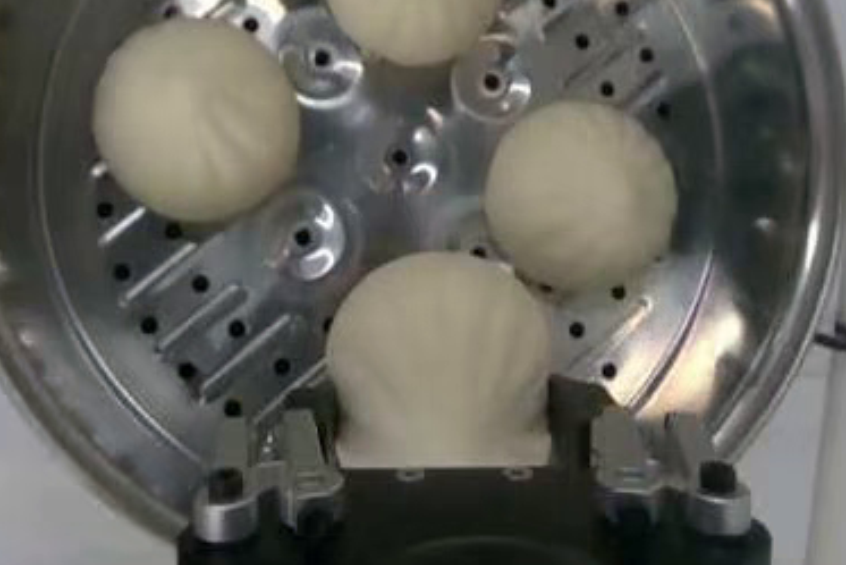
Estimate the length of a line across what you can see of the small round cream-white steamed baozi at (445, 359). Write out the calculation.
Physical size ≈ 6.9 cm
Opposite edges: (330, 362), (550, 358)
Apparent size = √((550 - 330)² + (362 - 358)²) = 220 px
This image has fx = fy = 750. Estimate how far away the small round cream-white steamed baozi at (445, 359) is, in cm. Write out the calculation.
Depth = focal length · physical size / apparent size = 750 · 6.9 / 220 = 23.5 cm
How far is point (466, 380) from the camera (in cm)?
22.8
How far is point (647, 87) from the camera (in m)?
0.309
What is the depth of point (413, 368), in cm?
22.9
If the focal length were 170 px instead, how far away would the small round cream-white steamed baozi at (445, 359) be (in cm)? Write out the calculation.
Depth = focal length · physical size / apparent size = 170 · 6.9 / 220 = 5.3 cm
